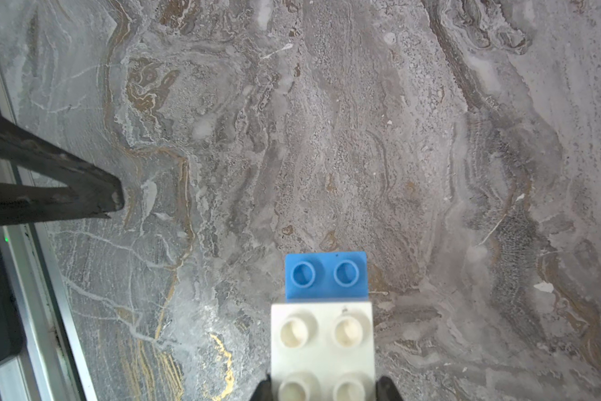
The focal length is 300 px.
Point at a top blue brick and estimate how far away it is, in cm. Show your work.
Pixel: (324, 276)
Edge pixels: (285, 277), (367, 275)
Apparent size = √((367 − 285)² + (277 − 275)²) = 82 px
Actual size ≈ 2.9 cm
Distance = focal length × actual size ÷ apparent size = 300 × 2.9 ÷ 82 = 10.6 cm
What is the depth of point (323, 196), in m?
0.239
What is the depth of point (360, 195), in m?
0.236
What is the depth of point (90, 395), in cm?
23.0
